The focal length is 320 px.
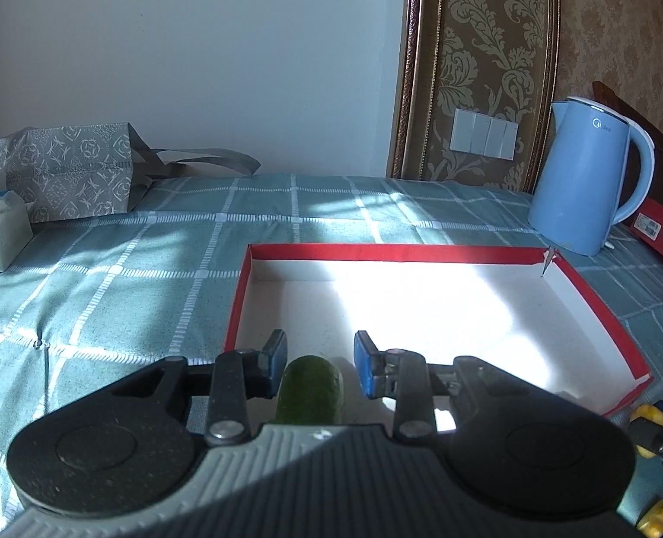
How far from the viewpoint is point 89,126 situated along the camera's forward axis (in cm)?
28.4

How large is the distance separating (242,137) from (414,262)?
457 mm

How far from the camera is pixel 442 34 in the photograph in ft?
1.532

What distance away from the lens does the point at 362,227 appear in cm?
37.4

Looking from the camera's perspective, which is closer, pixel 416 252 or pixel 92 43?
pixel 416 252

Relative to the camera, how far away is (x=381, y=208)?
0.435m

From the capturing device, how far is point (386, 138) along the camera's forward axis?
0.580m

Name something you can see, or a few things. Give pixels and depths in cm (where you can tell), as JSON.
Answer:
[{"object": "patterned bag", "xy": [68, 170], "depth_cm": 30.6}, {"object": "red tray", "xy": [397, 252], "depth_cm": 27.7}, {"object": "tissue pack", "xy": [4, 231]}]

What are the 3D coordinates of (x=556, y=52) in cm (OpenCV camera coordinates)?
(54.1, -50.3, 48.8)

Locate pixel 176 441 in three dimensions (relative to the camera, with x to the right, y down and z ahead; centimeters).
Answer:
(-3.0, 3.5, 5.2)

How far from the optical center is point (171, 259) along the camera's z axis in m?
0.285

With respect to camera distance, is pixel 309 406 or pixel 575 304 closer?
pixel 309 406

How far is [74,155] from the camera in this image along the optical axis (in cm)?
29.9

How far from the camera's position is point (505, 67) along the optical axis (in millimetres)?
513

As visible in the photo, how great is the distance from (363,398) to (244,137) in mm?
550

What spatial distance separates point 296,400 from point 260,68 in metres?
0.584

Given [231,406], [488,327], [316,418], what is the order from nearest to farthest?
[231,406] < [316,418] < [488,327]

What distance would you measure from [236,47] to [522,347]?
63.6cm
